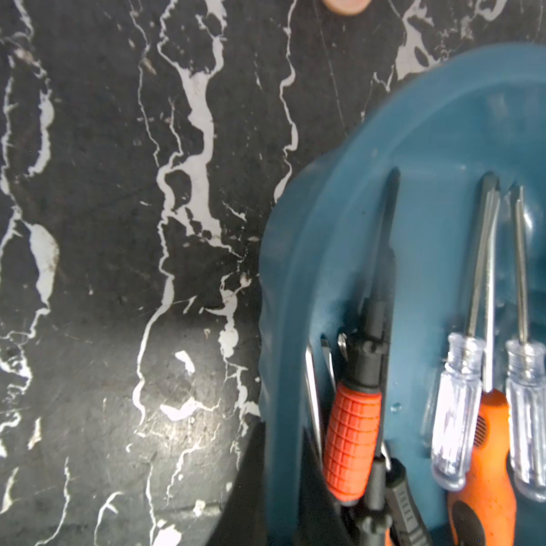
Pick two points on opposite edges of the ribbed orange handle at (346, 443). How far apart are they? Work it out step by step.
Real span ≈ 1.9 cm
Opposite edges: (325, 439), (375, 449)
Span in the image = √((375 − 325)² + (449 − 439)²) = 51 px
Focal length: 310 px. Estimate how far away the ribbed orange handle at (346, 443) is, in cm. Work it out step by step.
Depth = focal length × real span / span in the image = 310 × 1.9 / 51 = 11.5 cm
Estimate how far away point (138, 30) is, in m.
0.110
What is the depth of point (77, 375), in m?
0.120
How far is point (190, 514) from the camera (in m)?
0.142
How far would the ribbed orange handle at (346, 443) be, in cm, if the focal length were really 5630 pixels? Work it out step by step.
Depth = focal length × real span / span in the image = 5630 × 1.9 / 51 = 209.7 cm
